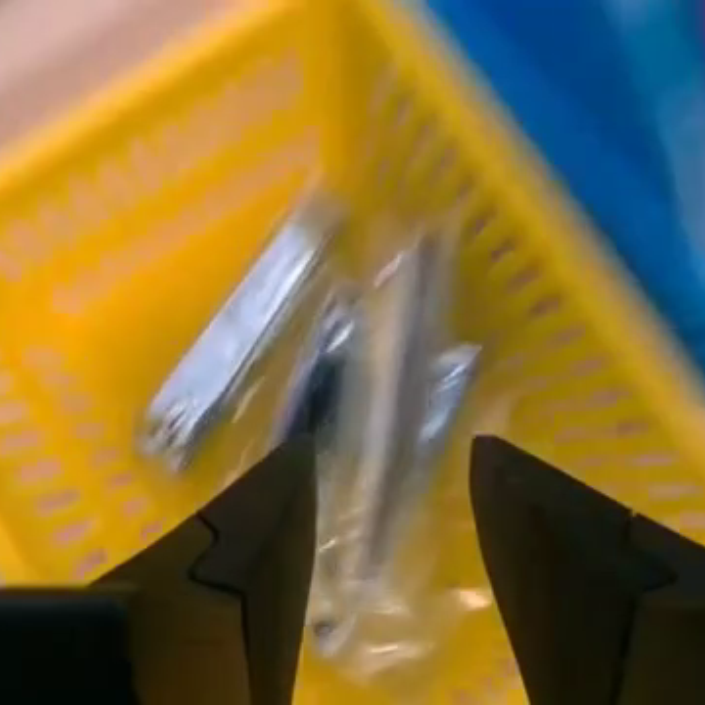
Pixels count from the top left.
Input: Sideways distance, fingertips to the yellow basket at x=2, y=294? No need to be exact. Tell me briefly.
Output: Maybe 8 cm left.
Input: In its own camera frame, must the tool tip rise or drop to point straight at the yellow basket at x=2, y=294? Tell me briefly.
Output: Looks like up.
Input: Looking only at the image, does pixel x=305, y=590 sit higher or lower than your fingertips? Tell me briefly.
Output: Pixel x=305, y=590 is lower in the image.
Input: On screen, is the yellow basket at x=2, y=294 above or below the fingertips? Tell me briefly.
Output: The yellow basket at x=2, y=294 appears above the fingertips in the picture.
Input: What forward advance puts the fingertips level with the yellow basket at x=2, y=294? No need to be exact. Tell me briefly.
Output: About 3 cm, forward only.
